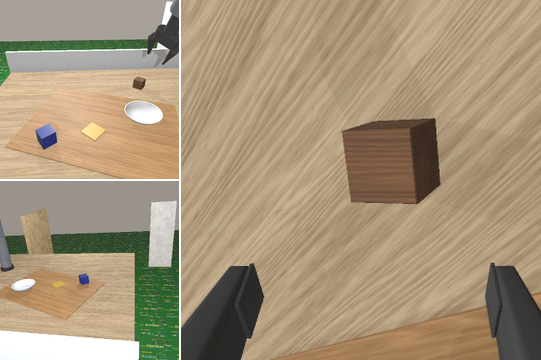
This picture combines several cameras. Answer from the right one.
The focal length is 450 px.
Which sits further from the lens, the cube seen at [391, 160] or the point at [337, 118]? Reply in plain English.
Of the point at [337, 118] and the cube seen at [391, 160], the more remote from the camera is the point at [337, 118].
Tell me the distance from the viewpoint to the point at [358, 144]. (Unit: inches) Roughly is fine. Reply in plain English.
The range from the camera to the point at [358, 144] is 10 in.
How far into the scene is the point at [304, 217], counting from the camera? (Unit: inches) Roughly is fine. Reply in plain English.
The point at [304, 217] is at a depth of 14 in.
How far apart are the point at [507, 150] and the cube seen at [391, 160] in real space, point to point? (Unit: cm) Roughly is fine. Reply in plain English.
The point at [507, 150] and the cube seen at [391, 160] sit about 7 cm from each other.
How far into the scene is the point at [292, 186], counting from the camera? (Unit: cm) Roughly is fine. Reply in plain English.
From the lens, the point at [292, 186] is about 34 cm away.
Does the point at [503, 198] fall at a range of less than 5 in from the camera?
Nope.
